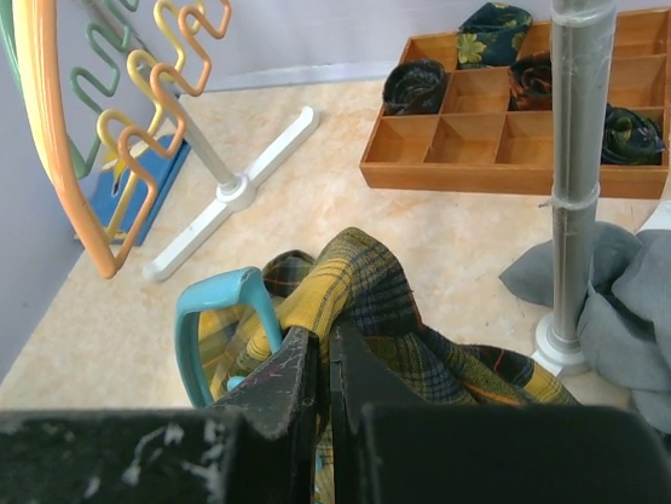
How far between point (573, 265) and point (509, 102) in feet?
1.143

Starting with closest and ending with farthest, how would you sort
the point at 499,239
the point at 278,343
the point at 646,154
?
the point at 278,343 → the point at 646,154 → the point at 499,239

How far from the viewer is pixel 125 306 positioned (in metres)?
0.725

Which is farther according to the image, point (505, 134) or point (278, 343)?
point (505, 134)

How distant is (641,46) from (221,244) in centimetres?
64.0

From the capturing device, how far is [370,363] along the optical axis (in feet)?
0.333

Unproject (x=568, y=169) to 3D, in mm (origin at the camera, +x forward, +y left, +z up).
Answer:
(233, -116, 41)

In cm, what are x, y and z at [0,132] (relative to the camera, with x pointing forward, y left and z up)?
(75.6, 53.4, 19.1)

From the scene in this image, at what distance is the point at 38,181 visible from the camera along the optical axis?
81.0cm

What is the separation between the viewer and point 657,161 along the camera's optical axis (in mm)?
481

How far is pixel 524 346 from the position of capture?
0.478m

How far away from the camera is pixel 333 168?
0.717 m

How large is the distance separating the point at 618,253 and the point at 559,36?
29.1 cm

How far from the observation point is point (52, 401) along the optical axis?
676mm

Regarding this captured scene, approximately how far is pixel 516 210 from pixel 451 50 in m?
0.301

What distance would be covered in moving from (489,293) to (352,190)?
9.93 inches

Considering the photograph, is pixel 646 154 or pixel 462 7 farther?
pixel 462 7

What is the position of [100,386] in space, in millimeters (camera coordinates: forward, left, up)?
(659, 328, -188)

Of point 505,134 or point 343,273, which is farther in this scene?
point 505,134

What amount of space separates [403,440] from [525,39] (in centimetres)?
71.4

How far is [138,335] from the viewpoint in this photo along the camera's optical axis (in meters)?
0.682

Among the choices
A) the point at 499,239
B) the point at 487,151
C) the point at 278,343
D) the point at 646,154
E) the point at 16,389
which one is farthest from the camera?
the point at 16,389

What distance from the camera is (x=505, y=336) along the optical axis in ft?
1.606
